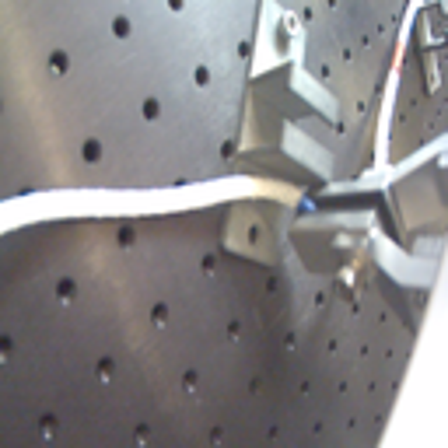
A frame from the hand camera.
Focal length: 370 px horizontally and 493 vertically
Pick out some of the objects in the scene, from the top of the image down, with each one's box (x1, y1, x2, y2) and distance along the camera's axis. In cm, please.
white cable: [374, 0, 424, 172], 21.0 cm
gray metal bracket: [220, 0, 340, 266], 13.3 cm
metal screw: [280, 10, 301, 38], 15.6 cm
gray metal bracket: [416, 10, 441, 94], 25.5 cm
white cable: [0, 175, 301, 234], 9.6 cm

